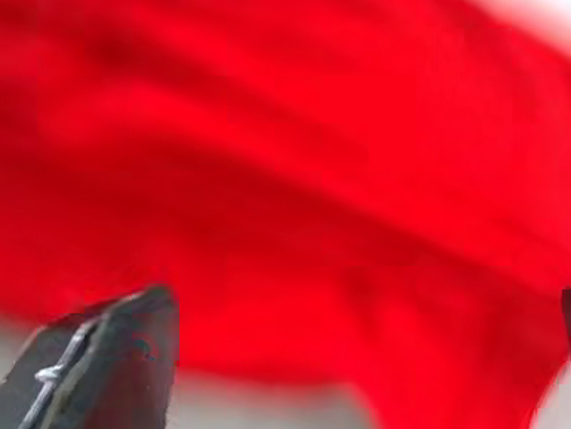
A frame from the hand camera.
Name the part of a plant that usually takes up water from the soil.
The roots usually take up water from the soil.
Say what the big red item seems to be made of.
It seems to be made of soft fabric.
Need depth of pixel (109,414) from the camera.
6.7 cm
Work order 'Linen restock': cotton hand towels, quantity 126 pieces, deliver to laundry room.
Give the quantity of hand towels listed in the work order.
The work order lists 126 pieces.
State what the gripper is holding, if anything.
Nothing clearly held
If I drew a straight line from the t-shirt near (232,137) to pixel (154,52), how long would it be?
3.9 cm
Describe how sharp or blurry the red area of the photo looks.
The red area is very blurry and out of focus.
